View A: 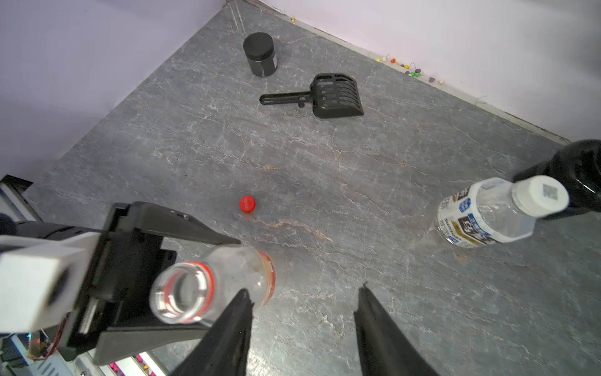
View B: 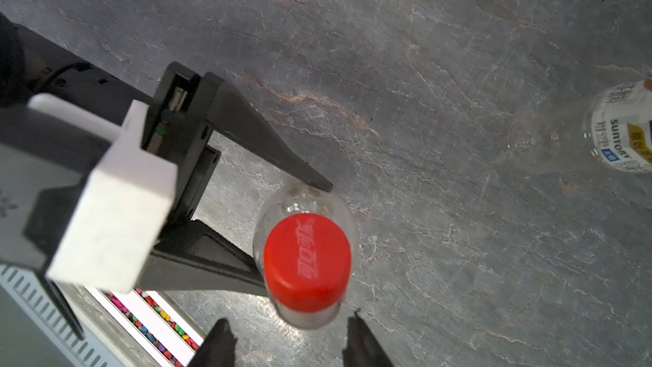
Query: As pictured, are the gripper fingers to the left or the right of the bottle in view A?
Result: right
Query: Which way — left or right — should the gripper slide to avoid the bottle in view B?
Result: left
